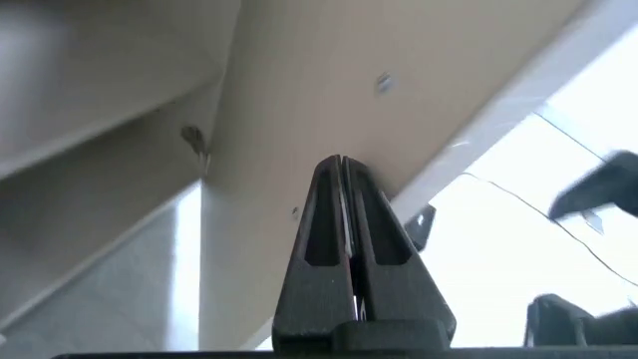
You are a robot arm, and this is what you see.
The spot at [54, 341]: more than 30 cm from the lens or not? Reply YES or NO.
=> YES.
